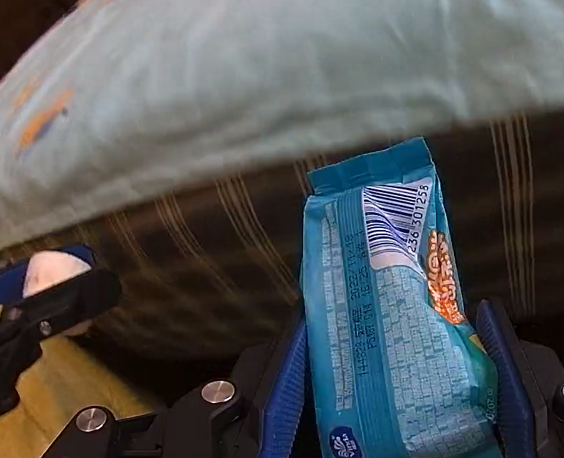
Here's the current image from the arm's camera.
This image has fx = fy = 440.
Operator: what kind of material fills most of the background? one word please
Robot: fabric
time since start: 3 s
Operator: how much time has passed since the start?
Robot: 3 seconds have passed since the start.
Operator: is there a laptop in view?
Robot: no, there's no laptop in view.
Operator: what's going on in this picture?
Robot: a gripper with blue-padded jaws is holding a blue packet with a barcode in front of striped dark fabric and a pale blue cloth.
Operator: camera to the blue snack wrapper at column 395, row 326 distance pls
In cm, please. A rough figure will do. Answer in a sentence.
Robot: I'd estimate 9 centimeters.
